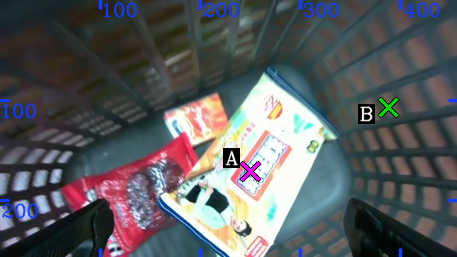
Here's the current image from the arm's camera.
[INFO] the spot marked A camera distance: 282 millimetres
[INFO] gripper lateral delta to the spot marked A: 26 millimetres right
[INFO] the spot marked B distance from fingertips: 220 millimetres
